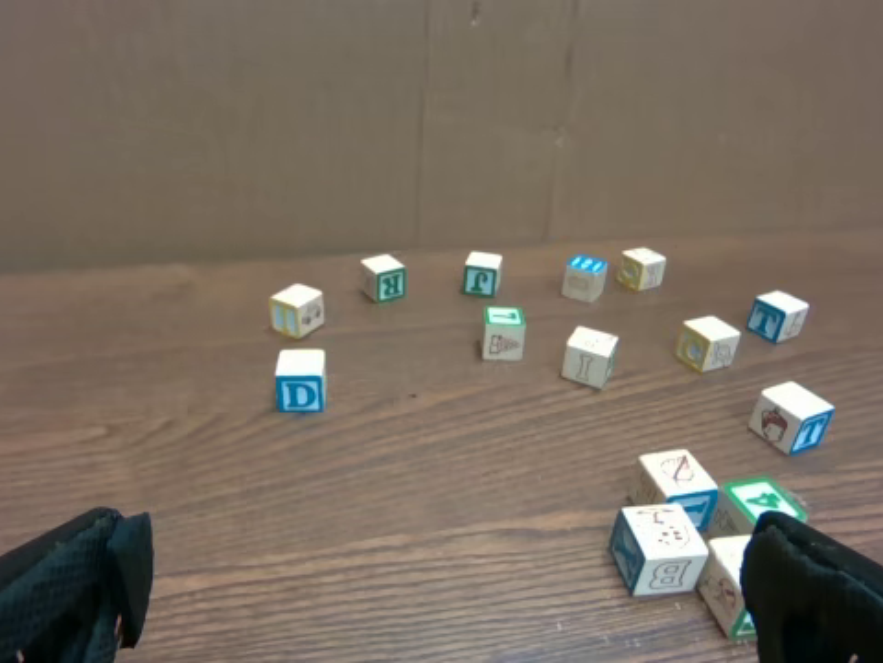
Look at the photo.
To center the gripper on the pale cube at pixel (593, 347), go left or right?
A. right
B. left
A.
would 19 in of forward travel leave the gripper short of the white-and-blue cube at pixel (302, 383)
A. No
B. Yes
A.
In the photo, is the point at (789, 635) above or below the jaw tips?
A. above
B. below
B.
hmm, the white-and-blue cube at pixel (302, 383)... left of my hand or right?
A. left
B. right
A.
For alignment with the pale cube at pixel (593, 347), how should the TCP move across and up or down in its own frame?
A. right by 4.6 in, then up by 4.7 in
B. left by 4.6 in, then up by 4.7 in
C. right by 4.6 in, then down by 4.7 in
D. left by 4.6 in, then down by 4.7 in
C.
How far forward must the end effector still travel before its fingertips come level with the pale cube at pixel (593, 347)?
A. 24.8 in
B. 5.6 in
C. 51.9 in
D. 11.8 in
D.
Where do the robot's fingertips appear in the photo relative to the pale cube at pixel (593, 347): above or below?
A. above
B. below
B.
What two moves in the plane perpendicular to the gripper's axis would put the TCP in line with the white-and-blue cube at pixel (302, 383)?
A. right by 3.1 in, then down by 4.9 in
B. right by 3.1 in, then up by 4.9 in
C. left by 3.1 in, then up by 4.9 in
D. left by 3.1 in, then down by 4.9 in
D.
